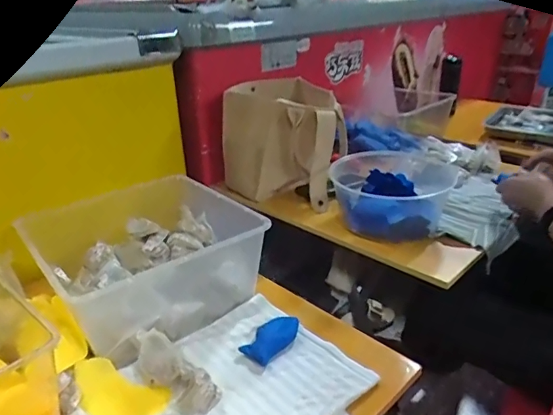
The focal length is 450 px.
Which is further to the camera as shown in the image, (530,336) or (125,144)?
(125,144)

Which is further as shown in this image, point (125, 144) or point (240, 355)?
point (125, 144)

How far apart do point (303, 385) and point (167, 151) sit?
68.3 centimetres

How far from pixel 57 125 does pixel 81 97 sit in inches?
4.08

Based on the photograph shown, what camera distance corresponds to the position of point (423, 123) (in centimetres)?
160.8

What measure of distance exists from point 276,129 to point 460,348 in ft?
2.05

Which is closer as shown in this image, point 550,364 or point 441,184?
point 550,364

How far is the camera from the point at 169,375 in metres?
0.57

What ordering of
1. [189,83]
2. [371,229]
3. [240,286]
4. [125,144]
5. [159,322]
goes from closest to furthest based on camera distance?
[159,322] → [240,286] → [371,229] → [189,83] → [125,144]

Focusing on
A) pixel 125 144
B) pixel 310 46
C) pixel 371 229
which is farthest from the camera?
pixel 310 46

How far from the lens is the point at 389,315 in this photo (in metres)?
1.38

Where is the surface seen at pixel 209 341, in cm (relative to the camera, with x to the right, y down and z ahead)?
(-9.6, 19.1, 64.1)

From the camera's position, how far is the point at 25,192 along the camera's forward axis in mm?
1176

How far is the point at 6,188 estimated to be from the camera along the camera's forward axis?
3.774ft

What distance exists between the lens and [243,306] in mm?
697

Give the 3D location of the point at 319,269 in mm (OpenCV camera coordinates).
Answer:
(122, 176, 1275)

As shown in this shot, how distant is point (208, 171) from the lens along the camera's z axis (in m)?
1.10

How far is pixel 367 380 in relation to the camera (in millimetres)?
566

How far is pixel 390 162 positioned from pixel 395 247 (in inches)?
12.37

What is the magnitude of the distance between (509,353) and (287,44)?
0.89 m

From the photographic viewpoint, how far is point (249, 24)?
1028 millimetres

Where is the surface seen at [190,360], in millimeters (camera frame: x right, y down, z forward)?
(-118, 208, 613)

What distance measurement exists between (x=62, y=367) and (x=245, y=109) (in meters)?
0.57
